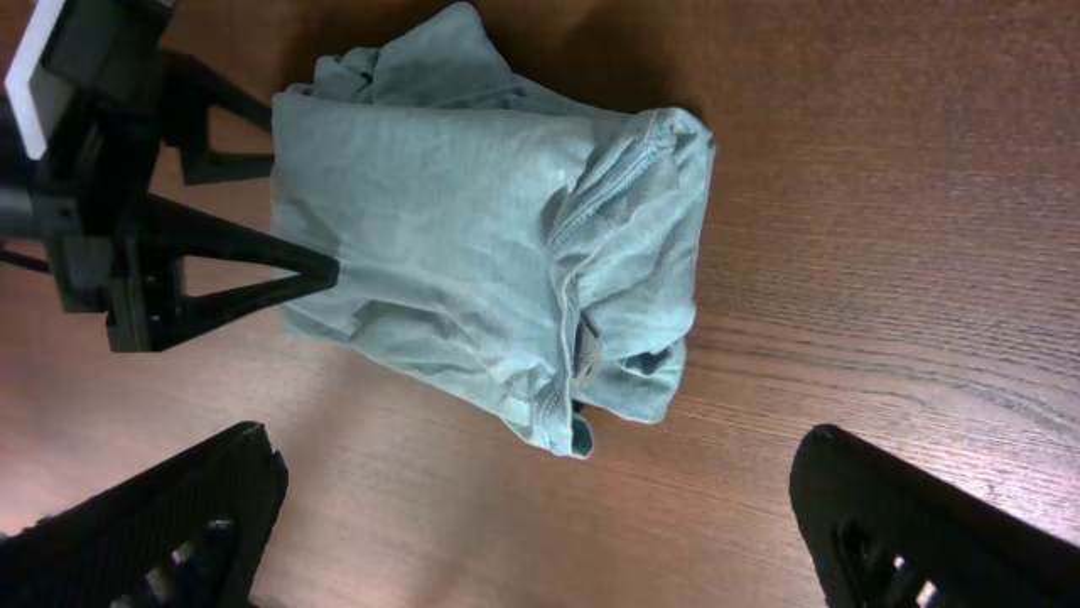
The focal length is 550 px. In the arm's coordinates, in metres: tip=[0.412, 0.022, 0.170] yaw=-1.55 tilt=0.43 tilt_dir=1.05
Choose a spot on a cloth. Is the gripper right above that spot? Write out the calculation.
Cloth: at (500, 201)
Spot straight below the gripper: (662, 322)
Offset right in the picture ≈ -0.063 m
Offset up in the picture ≈ 0.047 m
Picture right, in the arm's axes = (cos(yaw), sin(yaw)) = (cos(-1.55), sin(-1.55)) = (0.021, -1.000)
Picture up, in the arm's axes = (-sin(yaw), cos(yaw)) = (1.000, 0.021)
Move = offset right × picture right + offset up × picture up = -0.063 × (0.021, -1.000) + 0.047 × (1.000, 0.021) = (0.046, 0.064) m
Target = tip + move = (0.412, 0.022) + (0.046, 0.064) = (0.458, 0.086) m
Length of the move = √(0.046² + 0.064²) = 0.079 m
Lined up (within 0.02 m)? 0.079 ≥ 0.02, so no
